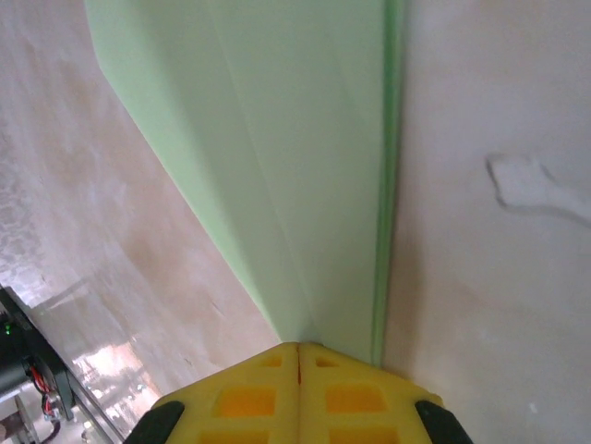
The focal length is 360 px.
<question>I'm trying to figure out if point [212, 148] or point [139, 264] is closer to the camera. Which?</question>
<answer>Closer: point [212, 148]</answer>
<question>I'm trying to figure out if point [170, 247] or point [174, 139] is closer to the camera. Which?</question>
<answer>Closer: point [174, 139]</answer>
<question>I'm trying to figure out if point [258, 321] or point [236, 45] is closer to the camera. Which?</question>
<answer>Closer: point [236, 45]</answer>
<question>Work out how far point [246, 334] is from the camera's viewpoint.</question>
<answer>Approximately 0.109m.</answer>
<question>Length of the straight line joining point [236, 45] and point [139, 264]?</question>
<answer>Roughly 0.101m.</answer>
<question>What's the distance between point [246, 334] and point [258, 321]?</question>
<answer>It's about 0.009m.</answer>
